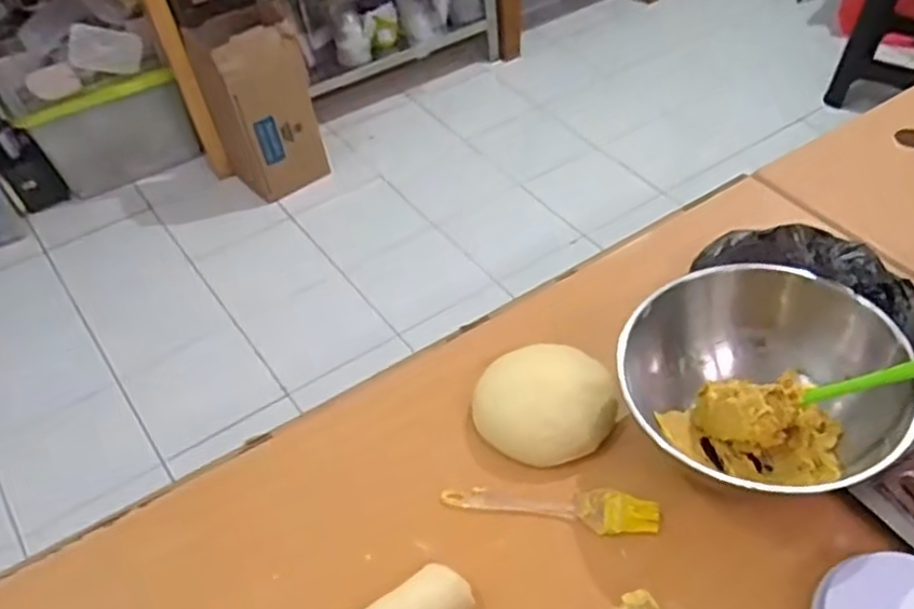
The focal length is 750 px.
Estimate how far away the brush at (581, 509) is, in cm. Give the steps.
Edge pixels: (447, 506), (660, 509)
Actual size across the view ≈ 20.0 cm
Apparent size = √((660 − 447)² + (509 − 506)²) = 213 px
Distance from the camera = focal length × actual size ÷ apparent size = 750 × 20.0 ÷ 213 = 70.4 cm
